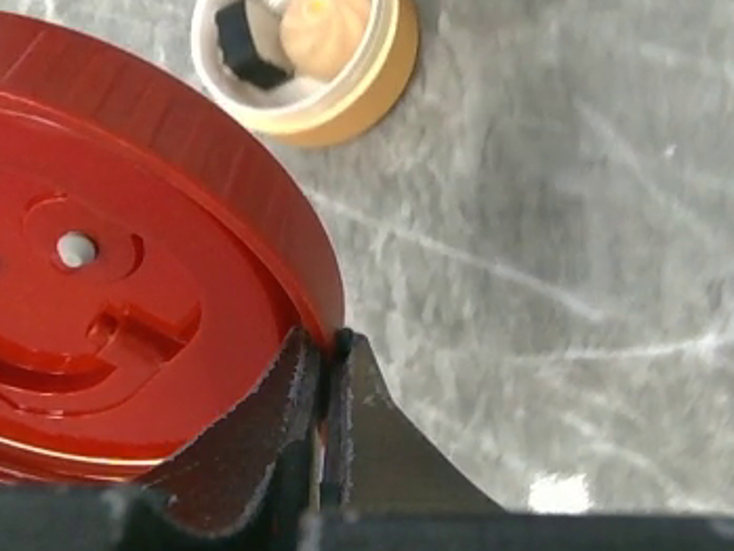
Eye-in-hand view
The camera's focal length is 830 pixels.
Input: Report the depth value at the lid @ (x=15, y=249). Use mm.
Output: 147 millimetres from the camera.
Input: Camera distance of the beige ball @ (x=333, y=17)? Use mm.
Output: It's about 414 millimetres away.
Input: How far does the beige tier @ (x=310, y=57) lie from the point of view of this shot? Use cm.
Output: It's roughly 42 centimetres from the lens.
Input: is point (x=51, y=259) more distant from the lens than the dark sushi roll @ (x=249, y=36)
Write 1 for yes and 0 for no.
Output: 0
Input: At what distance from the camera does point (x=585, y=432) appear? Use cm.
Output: Roughly 38 centimetres from the viewpoint.
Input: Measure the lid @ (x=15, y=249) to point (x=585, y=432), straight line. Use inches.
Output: 12 inches or so.
